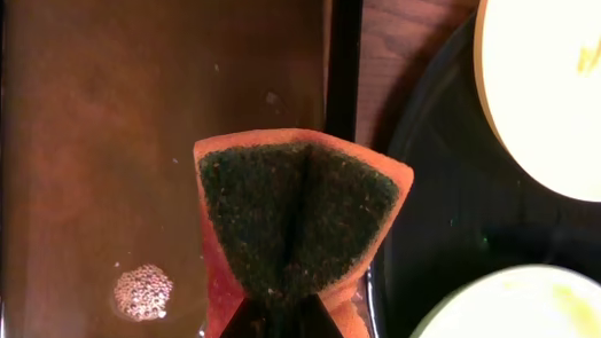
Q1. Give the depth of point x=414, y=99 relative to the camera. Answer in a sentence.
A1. The distance between the camera and point x=414, y=99 comes out to 0.209m.

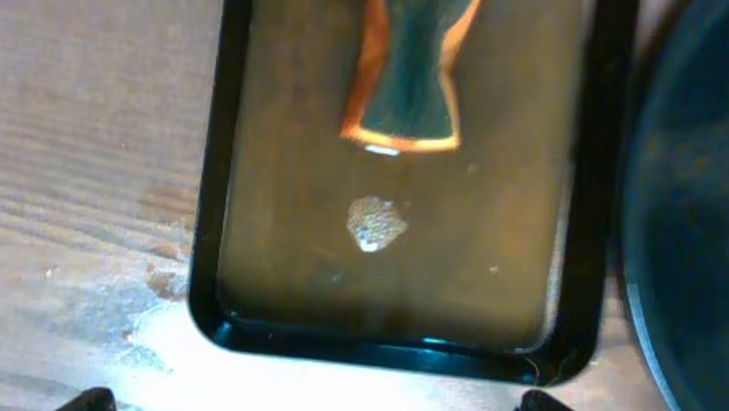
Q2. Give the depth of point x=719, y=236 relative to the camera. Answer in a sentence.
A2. The distance between the camera and point x=719, y=236 comes out to 0.297m.

